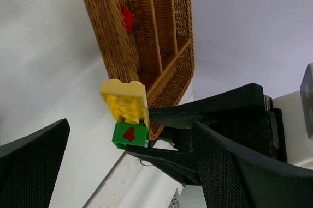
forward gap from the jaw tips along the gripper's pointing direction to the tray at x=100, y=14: 21.9 cm
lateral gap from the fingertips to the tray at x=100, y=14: 5.3 cm left
